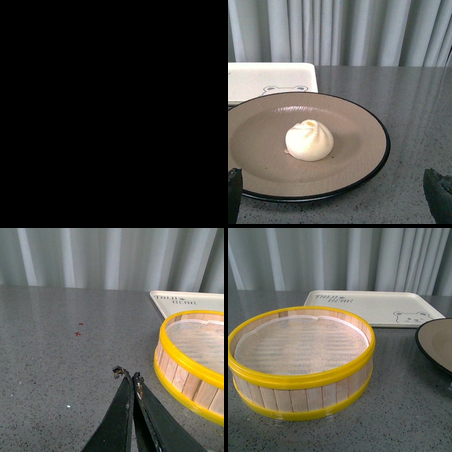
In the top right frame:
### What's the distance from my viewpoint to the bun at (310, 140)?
25.1 centimetres.

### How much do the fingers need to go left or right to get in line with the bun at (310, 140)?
0.7 centimetres to the left.

